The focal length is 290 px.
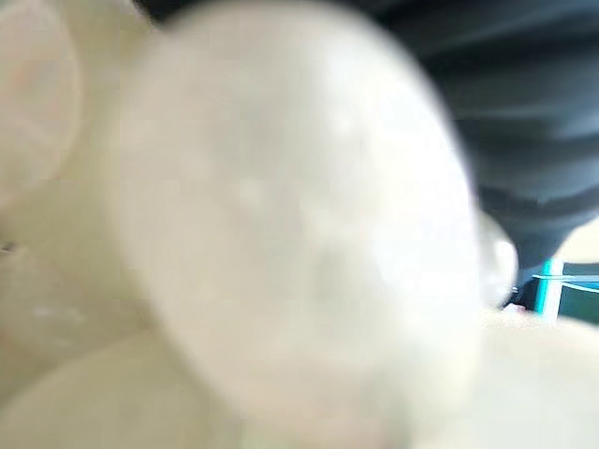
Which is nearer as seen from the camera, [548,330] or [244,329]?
[548,330]

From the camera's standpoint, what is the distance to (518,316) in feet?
0.178

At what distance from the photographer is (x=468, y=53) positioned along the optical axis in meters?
0.081

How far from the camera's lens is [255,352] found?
0.078m

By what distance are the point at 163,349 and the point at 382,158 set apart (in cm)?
8.2

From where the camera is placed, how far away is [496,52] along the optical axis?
79mm

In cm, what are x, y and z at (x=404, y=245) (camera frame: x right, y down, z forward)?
(2.5, 0.1, 7.5)

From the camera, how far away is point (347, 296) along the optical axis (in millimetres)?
73

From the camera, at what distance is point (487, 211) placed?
0.100 m

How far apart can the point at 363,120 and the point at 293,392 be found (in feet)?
0.269

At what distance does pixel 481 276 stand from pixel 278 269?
0.052 meters

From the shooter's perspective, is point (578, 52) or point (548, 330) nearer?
point (548, 330)

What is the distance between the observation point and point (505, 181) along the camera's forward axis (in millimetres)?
84

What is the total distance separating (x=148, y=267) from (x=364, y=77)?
7.8 centimetres

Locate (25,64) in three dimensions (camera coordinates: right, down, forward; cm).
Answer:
(-9.2, -5.9, 9.5)

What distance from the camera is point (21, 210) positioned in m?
0.081

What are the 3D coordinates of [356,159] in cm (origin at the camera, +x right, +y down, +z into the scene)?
(1.7, -2.7, 9.8)

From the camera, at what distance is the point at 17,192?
83mm

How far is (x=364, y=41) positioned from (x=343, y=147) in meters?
0.038

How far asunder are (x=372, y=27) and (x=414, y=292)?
0.229 feet

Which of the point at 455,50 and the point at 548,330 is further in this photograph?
the point at 455,50
